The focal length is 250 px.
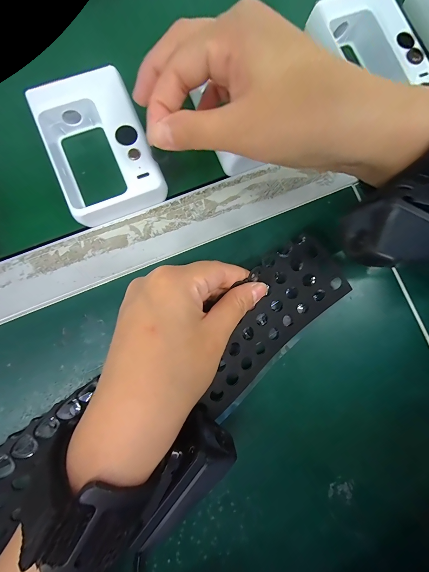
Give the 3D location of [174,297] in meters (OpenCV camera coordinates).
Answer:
(-0.019, 0.005, 0.118)

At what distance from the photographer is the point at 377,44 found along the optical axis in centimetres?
19.8

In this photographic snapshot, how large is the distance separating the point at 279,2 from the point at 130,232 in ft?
1.84

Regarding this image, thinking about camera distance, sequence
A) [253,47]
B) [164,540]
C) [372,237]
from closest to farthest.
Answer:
[253,47] → [372,237] → [164,540]

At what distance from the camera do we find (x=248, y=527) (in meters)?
0.16

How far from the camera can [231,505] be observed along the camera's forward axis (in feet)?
0.54

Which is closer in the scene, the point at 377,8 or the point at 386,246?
the point at 386,246

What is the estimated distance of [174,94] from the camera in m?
0.13

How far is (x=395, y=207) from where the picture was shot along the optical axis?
0.392ft

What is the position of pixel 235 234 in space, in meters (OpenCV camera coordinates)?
(0.016, -0.038, 0.187)

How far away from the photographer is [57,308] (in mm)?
171

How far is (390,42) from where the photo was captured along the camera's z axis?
19.0cm

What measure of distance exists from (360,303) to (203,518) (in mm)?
204

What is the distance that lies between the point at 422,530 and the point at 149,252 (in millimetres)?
276

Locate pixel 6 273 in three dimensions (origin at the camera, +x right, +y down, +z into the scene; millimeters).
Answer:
(-143, -9, 171)

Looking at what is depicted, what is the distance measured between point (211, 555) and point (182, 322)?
163mm

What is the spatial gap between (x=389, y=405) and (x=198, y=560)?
0.587 feet

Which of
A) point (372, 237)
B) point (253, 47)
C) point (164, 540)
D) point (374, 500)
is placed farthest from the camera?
point (374, 500)

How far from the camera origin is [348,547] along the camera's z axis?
0.17 meters

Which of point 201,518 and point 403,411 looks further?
point 403,411

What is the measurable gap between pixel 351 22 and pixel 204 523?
38.1cm

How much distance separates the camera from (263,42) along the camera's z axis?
0.10m

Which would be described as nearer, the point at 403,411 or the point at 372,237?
the point at 372,237
